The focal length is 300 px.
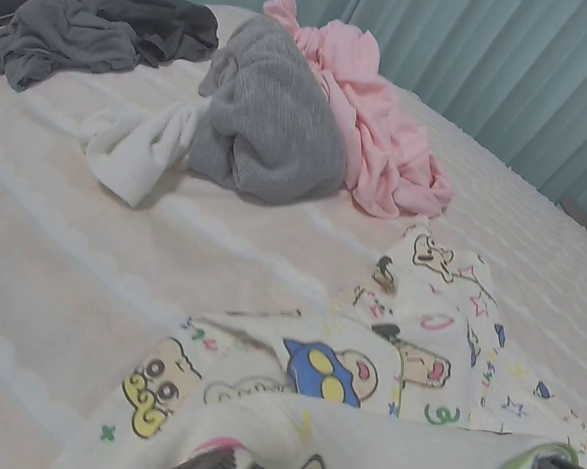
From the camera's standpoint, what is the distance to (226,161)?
0.844 ft

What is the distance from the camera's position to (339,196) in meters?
0.31

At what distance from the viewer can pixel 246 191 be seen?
0.26m

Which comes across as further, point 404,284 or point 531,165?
point 531,165

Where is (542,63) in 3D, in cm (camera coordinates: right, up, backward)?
(94.8, 78.5, -93.3)

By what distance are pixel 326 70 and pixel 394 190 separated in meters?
0.14

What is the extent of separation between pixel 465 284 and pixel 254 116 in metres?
0.23

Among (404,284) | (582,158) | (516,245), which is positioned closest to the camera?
(404,284)

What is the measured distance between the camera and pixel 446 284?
235mm

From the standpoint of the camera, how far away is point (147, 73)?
1.329ft

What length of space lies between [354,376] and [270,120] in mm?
192

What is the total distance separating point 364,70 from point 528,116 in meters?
1.24

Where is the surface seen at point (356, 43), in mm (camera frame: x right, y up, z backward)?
(57, 211, -309)

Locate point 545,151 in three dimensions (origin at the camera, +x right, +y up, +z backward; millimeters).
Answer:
(1086, 442, -1070)

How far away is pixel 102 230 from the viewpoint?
19.8 cm

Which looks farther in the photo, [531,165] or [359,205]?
[531,165]

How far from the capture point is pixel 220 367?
151 mm

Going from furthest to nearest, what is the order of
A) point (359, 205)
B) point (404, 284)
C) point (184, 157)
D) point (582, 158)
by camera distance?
point (582, 158) → point (359, 205) → point (184, 157) → point (404, 284)

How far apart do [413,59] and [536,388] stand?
1389 mm

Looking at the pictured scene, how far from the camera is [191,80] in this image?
0.42 meters

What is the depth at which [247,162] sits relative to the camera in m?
0.25

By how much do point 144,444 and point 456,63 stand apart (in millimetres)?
1498

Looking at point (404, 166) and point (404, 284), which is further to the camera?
point (404, 166)
